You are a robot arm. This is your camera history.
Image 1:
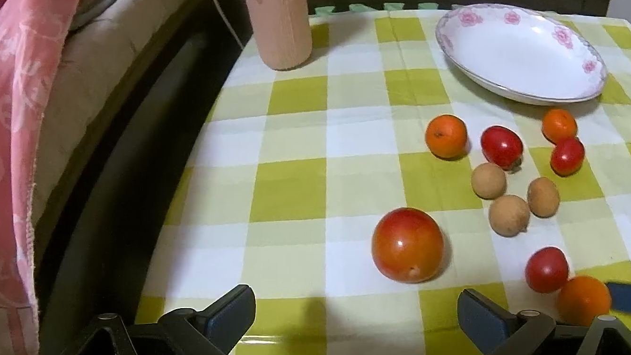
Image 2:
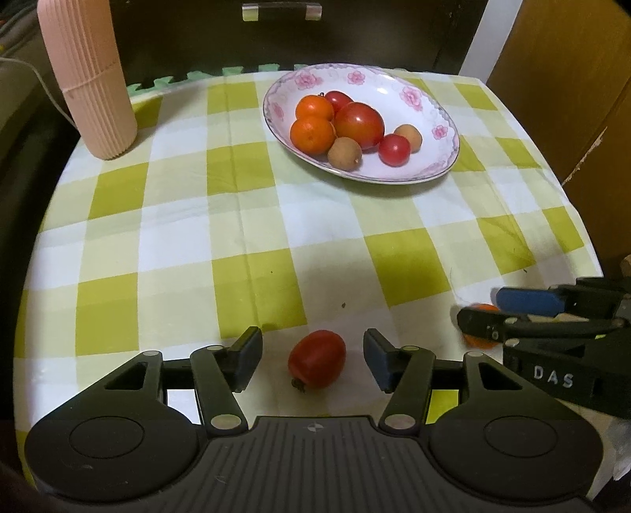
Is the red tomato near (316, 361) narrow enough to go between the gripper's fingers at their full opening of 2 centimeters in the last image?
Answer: No.
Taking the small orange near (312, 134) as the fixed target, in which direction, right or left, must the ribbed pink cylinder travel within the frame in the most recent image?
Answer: Right.
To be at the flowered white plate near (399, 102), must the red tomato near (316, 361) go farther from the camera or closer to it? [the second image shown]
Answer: Farther.
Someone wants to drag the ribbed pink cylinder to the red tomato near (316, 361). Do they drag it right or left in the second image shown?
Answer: Right.
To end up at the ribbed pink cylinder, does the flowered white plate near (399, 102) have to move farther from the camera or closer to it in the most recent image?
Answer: Closer.
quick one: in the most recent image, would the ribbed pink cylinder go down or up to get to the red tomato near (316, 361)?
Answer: Down.
